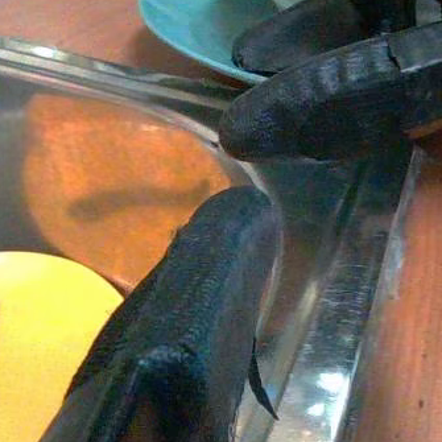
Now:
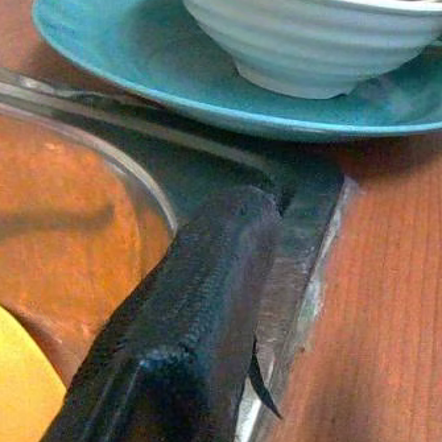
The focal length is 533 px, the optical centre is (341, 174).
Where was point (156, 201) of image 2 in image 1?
[248, 177]
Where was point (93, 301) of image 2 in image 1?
hidden
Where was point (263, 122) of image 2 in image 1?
hidden
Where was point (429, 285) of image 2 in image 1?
out of view
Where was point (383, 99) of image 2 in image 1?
out of view
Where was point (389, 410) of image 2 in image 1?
out of view
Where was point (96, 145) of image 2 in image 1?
[188, 125]
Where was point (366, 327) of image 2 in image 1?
out of view
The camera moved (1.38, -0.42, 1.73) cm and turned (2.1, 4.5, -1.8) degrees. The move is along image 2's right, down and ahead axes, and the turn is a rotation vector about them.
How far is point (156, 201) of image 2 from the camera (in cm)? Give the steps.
In image 1: (248, 177)
Lens distortion: small
With the camera's turn undone = (248, 177) rotated by (-2.1, -4.5, 1.8) degrees = (204, 193)
Parallax in x = 204 − 156 = 48 px
Pixels from centre = 204 − 341 = -137 px
Depth = (focal length × move right − pixels from centre × move ahead) / parallax = (533 × 1.38 − (-137) × 1.73) / 48 = (735.54 − (-237.01)) / 48 = 972.55 / 48 = 20.3 cm
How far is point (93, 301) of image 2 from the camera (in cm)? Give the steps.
In image 1: hidden, so can't triangulate
Estimated depth ≈ 26.1 cm
